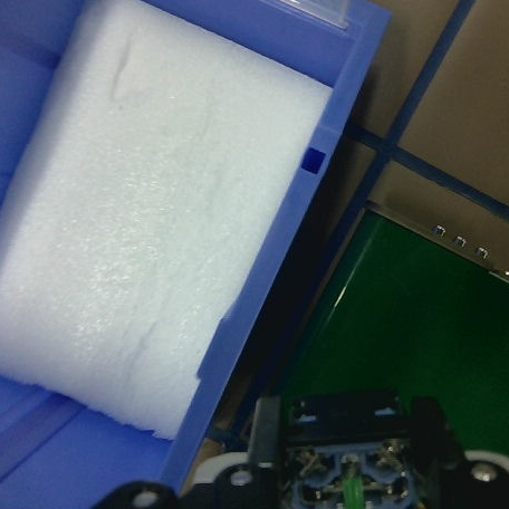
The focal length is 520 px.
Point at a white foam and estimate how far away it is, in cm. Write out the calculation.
Location: (162, 157)
Opposite edges: (57, 389), (213, 35)
Apparent span = sqrt((213 - 57)**2 + (389 - 35)**2) = 387 px
Physical span ~ 25.3 cm
Depth = focal length * physical span / apparent span = 520 * 25.3 / 387 = 34.0 cm
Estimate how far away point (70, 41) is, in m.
0.332
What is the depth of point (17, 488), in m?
0.259
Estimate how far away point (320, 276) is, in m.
0.371
